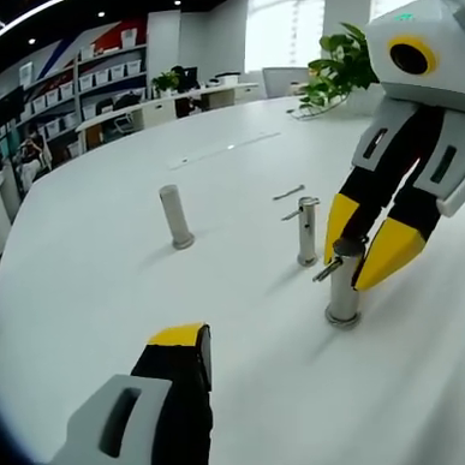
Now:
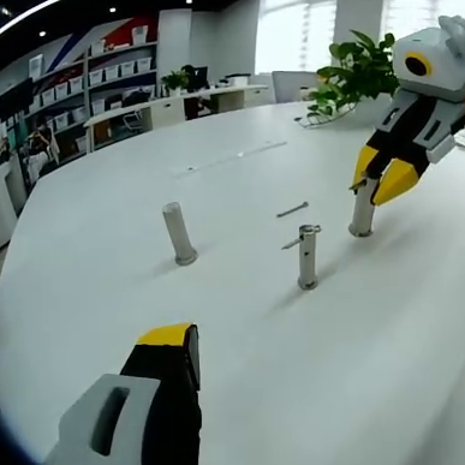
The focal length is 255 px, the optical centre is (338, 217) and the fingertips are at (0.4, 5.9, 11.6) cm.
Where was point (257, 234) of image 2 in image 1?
[254, 217]
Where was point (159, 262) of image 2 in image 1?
[157, 248]
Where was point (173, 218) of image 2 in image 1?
[171, 200]
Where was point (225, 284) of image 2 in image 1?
[224, 265]
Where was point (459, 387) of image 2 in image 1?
[456, 380]
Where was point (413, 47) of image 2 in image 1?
[402, 28]
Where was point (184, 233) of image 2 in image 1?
[181, 217]
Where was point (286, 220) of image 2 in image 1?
[283, 202]
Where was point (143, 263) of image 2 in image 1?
[141, 251]
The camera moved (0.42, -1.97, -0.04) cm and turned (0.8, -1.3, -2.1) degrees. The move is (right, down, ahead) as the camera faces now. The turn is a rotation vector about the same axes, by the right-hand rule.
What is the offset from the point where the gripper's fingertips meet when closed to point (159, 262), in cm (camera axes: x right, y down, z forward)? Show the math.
Match in image 1: (157, 248)
Lens distortion: too large to triangulate
Depth by eye ≈ 22.9 cm
Right of the camera ≈ -19.9 cm
Down from the camera ≈ 5.0 cm
Offset = (right, down, depth) - fingertips = (-19.9, 5.0, 22.9) - (0.4, 5.9, 11.6) = (-20.3, -0.9, 11.3) cm
Would the fingertips close on that exact spot? no
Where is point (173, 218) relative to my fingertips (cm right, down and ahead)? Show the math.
Match in image 1: (171, 200)
Lens distortion: too large to triangulate
Depth by eye ≈ 20.8 cm
Right of the camera ≈ -15.8 cm
Down from the camera ≈ 0.0 cm
Offset = (right, down, depth) - fingertips = (-15.8, 0.0, 20.8) - (0.4, 5.9, 11.6) = (-16.2, -5.9, 9.2) cm
Would the fingertips close on that exact spot? no
